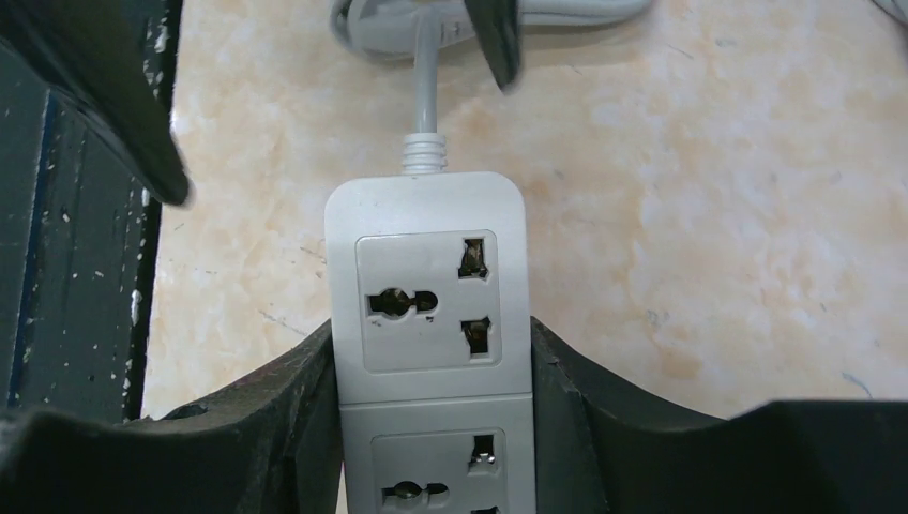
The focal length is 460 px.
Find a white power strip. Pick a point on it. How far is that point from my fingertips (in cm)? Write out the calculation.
Where the fingertips would meet: pixel (442, 324), depth ≈ 14.9 cm
White power strip: pixel (424, 230), depth ≈ 11.2 cm
Ahead = object depth - fingertip depth = 11.2 - 14.9 = -3.7 cm
Right of the fingertips ≈ -0.3 cm
Down from the fingertips ≈ -2.8 cm
Straight-line distance = sqrt(ahead^2 + right^2 + down^2) = sqrt((-3.7)^2 + (-0.3)^2 + (-2.8)^2) = 4.6 cm
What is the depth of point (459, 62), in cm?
25.7
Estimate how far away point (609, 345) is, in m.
0.23
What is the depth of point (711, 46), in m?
0.25
